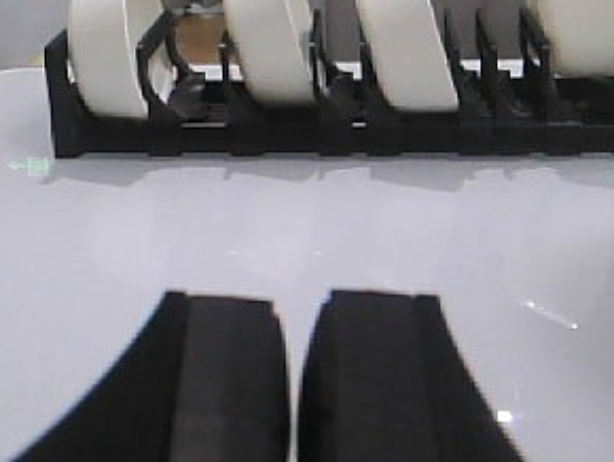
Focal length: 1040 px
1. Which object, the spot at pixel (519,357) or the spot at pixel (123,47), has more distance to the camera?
The spot at pixel (123,47) lies farther out.
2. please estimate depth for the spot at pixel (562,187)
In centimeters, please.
Somewhere near 65.6 centimeters.
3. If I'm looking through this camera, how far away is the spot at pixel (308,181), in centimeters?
Around 67.6 centimeters.
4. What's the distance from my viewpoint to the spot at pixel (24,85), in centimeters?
87.3 centimeters, roughly.
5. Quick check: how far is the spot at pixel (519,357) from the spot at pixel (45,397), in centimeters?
Around 21.3 centimeters, point to point.
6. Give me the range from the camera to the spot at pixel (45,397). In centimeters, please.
Maybe 46.2 centimeters.
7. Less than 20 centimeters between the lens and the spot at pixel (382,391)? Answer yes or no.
Yes.
